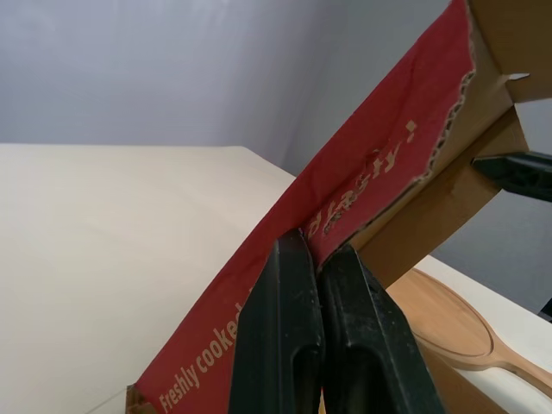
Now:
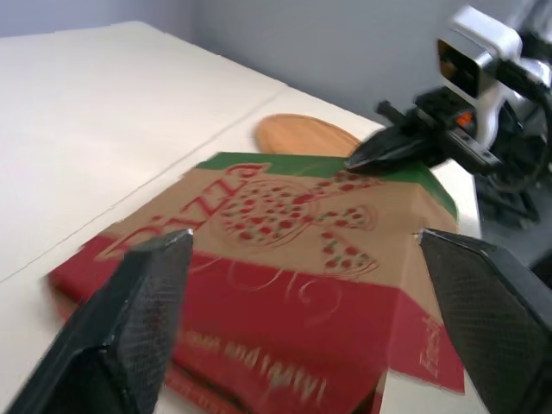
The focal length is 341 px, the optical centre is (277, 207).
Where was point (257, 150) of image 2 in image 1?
hidden
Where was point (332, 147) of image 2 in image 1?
[439, 305]
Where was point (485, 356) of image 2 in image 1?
on the gripper
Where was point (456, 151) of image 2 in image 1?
out of view
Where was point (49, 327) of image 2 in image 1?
out of view
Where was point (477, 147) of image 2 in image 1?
out of view
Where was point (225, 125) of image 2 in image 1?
hidden
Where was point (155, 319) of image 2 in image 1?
on the gripper
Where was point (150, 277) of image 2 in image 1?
on the gripper
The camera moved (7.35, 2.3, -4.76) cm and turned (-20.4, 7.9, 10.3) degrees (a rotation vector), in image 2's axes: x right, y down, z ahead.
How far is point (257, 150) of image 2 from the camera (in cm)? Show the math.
Match in image 1: hidden, so can't triangulate
Depth by eye ≈ 49.9 cm
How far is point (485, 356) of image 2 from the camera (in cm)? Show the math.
Match in image 1: it moves with the camera, so can't triangulate
Depth by eye ≈ 7.2 cm
